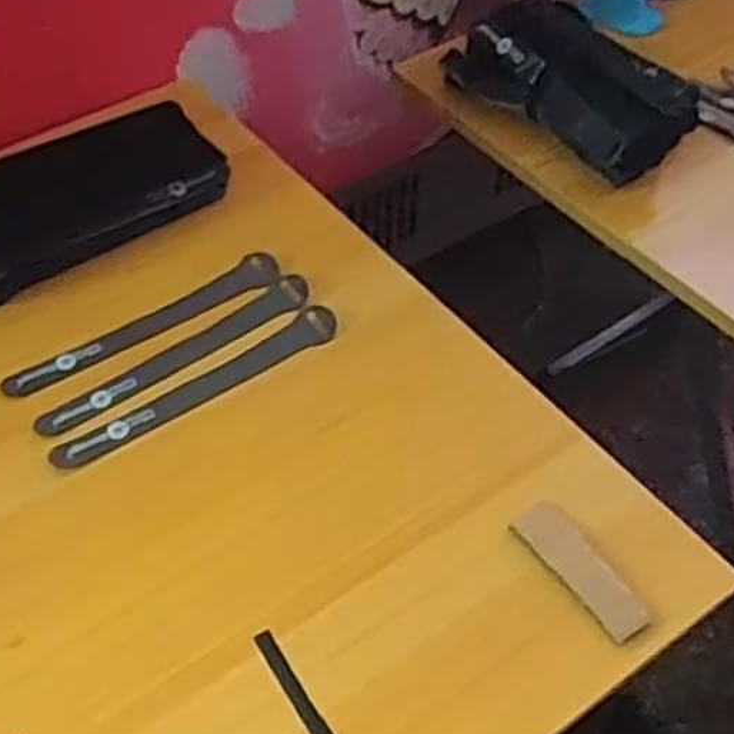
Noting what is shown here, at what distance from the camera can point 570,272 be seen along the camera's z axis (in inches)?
51.02

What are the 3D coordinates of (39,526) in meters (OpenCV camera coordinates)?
(-0.185, 0.090, 0.513)

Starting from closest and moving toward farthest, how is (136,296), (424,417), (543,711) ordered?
1. (543,711)
2. (424,417)
3. (136,296)

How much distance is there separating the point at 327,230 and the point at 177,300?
12.0 cm

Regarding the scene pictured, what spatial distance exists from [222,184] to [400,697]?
1.283ft

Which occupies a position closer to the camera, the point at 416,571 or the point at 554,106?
the point at 416,571

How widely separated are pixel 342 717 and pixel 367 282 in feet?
0.97

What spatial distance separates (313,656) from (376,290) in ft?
0.85

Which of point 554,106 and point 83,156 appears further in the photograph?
point 554,106

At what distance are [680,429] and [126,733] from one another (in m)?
0.79

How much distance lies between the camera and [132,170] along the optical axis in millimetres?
673

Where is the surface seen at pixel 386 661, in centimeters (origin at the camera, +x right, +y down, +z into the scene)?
(1.0, 15.0, 46.8)

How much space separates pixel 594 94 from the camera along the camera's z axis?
0.74 meters

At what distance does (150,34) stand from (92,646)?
0.51 meters

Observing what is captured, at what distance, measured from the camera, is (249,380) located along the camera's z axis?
1.910 ft

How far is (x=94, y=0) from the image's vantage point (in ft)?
2.33

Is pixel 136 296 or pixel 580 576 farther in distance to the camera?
pixel 136 296

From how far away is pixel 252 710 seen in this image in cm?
45.2

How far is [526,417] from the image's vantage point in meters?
0.56

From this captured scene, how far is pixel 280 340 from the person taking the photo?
1.976 ft

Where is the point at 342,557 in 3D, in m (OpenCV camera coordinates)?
(-0.014, 0.104, 0.502)

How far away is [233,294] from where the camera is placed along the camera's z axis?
631 mm

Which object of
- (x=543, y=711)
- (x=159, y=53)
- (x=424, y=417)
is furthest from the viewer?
(x=159, y=53)
